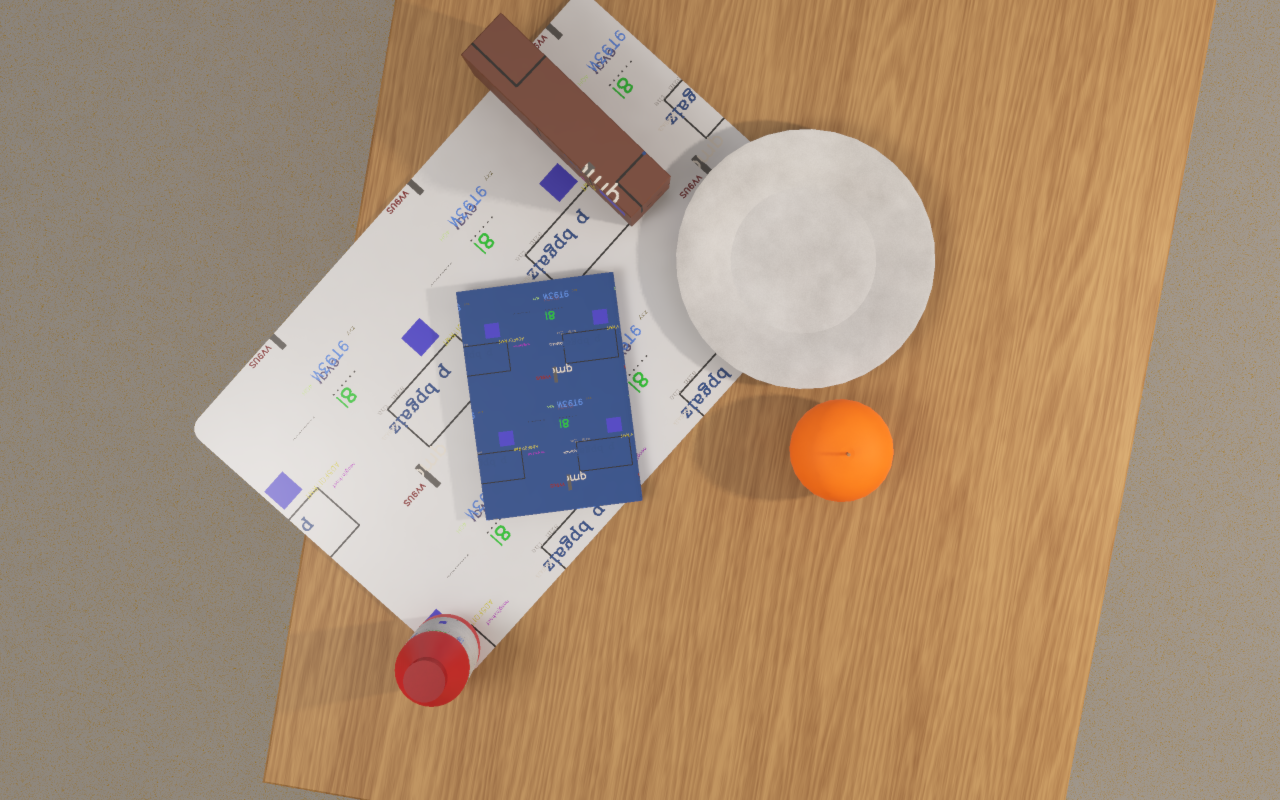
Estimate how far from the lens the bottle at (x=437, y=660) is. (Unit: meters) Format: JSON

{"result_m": 1.15}

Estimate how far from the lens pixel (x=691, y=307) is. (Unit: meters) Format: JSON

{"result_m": 1.23}

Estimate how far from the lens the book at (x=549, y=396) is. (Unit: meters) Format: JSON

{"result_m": 1.24}

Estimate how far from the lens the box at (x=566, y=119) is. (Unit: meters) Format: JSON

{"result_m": 1.15}

